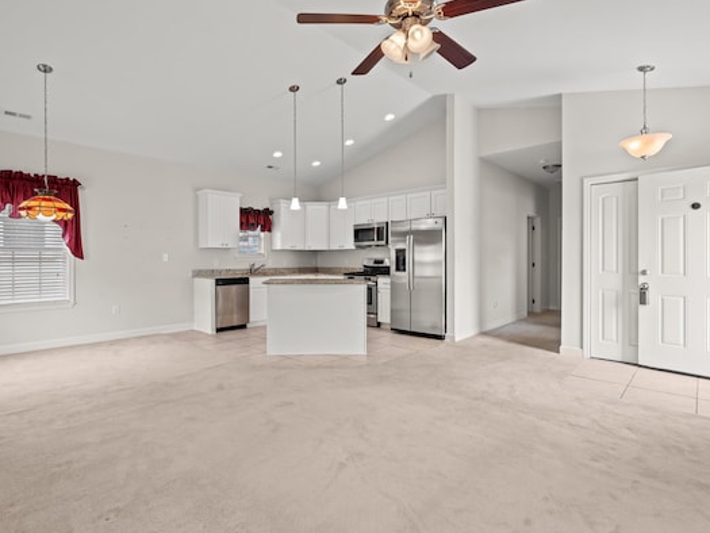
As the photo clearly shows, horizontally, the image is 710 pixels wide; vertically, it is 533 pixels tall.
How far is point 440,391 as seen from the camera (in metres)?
3.66

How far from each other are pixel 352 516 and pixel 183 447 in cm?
124

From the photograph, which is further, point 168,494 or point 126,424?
point 126,424

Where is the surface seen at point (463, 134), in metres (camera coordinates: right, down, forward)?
(1.53, -1.89, 5.82)

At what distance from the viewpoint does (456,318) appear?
227 inches

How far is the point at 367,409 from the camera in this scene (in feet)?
10.5

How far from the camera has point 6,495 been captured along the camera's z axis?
1.93m

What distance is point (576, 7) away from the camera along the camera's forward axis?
326 centimetres

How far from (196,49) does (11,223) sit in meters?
3.29

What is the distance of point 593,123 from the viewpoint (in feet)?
15.7

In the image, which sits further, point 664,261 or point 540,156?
point 540,156

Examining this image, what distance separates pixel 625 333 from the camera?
186 inches

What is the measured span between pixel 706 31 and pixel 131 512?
5152mm

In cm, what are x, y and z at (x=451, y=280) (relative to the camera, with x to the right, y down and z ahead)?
(133, 20, 577)

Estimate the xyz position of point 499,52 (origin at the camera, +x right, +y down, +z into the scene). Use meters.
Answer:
(1.46, -2.19, 4.17)

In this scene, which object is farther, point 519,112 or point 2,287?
point 519,112

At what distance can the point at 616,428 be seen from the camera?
2.97 m

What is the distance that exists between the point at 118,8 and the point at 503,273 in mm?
6495

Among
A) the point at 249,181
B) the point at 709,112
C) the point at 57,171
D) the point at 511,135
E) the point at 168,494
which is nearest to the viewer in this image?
the point at 168,494

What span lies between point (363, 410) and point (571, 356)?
3.06m

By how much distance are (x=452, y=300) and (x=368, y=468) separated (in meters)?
3.74

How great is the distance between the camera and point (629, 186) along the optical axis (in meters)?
4.60

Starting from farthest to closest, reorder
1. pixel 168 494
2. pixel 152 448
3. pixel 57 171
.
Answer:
pixel 57 171 > pixel 152 448 > pixel 168 494
